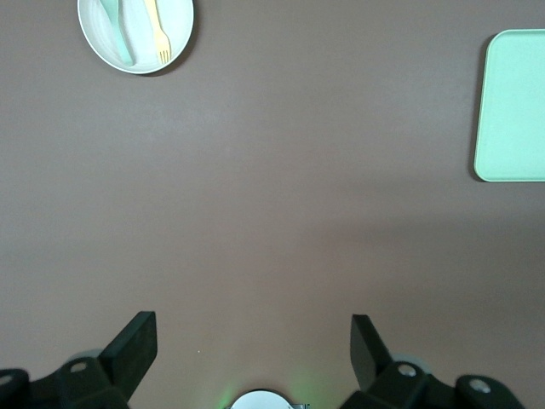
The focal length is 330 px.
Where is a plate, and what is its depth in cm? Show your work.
Position in the image: (509, 149)
Opposite edges: (509, 30), (509, 181)
Size in pixels = 181 - 30 = 151 px
Real size ≈ 26.7 cm
Distance = focal length · real size / size in pixels = 330 · 26.7 / 151 = 58.4 cm
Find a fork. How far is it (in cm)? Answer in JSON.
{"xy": [159, 37], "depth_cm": 58.2}
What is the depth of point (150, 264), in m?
0.66
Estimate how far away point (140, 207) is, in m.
0.64
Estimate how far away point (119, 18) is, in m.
0.58
